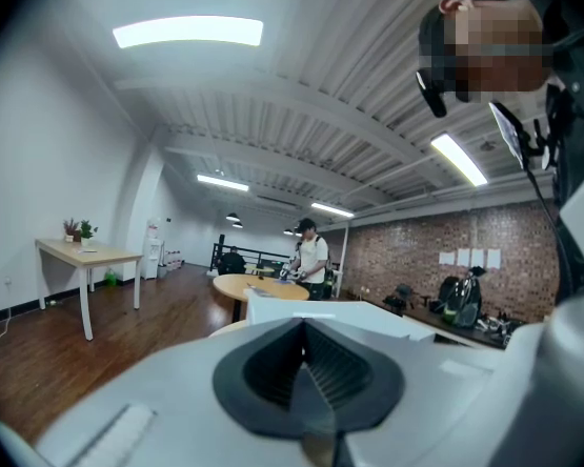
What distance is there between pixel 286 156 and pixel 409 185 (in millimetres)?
2420

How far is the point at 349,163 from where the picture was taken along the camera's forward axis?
2484 millimetres

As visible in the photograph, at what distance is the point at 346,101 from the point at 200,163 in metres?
3.160

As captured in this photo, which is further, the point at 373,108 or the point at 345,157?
the point at 345,157

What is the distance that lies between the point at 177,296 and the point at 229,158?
8.123 feet

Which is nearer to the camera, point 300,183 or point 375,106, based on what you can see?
point 375,106

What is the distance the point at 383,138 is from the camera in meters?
1.478

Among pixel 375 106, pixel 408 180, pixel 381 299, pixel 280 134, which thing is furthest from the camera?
pixel 381 299

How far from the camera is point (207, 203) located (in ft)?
14.273

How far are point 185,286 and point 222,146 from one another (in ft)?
8.973

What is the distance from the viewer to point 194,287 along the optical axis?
2.842 m

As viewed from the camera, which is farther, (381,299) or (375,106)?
(381,299)

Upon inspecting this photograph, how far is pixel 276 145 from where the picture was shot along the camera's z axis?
7.814 ft

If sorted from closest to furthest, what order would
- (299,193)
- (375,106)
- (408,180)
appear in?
(375,106) → (408,180) → (299,193)

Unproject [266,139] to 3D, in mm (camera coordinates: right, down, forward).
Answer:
(-394, -1464, 2259)

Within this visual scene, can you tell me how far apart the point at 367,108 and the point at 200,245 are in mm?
4891

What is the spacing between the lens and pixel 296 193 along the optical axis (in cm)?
426.4

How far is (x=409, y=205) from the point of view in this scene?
107.54 inches

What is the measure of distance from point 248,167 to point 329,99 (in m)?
2.325

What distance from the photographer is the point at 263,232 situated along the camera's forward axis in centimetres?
452.9

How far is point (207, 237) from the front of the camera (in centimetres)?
436.5

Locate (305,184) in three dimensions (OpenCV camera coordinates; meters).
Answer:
(0.317, -1.155, 3.637)

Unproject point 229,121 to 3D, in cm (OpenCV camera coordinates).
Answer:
(-87.7, -158.9, 191.1)
